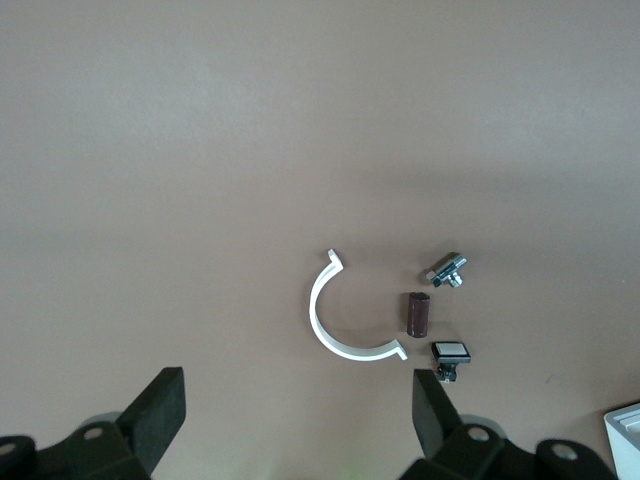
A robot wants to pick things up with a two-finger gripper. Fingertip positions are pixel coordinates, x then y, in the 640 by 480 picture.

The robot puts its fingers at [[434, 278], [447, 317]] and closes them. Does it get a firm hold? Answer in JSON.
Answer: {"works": false, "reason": "finger_hits_object"}

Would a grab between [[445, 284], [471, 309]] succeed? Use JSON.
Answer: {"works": false, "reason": "finger_hits_object"}

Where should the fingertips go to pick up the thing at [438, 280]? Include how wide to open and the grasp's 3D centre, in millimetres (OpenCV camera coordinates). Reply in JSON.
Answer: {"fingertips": [[438, 257], [457, 288]], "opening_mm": 58, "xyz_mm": [180, 41, 559]}

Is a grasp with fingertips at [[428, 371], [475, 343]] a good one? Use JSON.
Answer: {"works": true}

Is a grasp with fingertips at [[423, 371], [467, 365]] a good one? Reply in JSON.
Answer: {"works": true}

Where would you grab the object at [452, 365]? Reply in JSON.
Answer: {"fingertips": [[431, 368], [473, 347]]}

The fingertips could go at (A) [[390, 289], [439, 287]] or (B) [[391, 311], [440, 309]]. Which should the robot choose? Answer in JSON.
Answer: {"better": "B", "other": "slips"}

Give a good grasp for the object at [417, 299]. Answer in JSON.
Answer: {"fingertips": [[400, 311], [431, 312]]}

